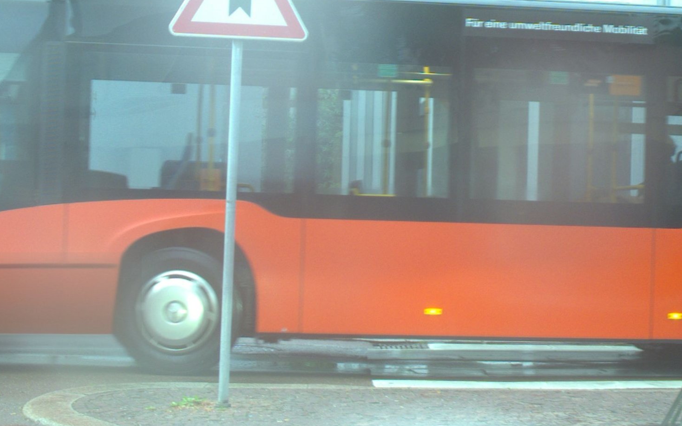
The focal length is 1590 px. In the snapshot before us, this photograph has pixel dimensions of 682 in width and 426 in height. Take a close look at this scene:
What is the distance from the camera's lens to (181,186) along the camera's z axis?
1149cm

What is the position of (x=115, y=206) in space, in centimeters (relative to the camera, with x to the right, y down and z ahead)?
(-161, -4, 1139)

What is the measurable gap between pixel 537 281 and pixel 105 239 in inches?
126

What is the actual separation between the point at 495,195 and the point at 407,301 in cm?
103

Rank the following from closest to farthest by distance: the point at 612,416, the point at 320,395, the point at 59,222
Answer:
the point at 612,416
the point at 320,395
the point at 59,222

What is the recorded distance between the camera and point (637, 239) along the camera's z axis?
11918 millimetres

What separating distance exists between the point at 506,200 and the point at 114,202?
114 inches

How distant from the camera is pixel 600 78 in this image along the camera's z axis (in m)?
11.9

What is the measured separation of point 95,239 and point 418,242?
235 centimetres

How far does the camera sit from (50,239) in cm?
1139

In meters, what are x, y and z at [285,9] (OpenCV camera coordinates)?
(-0.33, -1.23, 9.67)

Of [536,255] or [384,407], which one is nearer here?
[384,407]

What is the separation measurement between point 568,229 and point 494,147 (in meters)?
0.83

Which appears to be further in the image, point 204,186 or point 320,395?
point 204,186

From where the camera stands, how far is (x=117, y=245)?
37.5 feet

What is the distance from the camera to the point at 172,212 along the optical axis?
37.6 feet

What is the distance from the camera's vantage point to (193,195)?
11.5 m

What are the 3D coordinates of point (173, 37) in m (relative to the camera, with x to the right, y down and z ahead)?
(-1.01, -1.05, 9.57)

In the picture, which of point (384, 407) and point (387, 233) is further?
point (387, 233)

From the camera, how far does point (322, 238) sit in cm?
1161

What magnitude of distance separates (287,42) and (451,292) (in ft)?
9.43

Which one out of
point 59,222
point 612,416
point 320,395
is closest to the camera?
point 612,416

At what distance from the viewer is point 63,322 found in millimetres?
11362
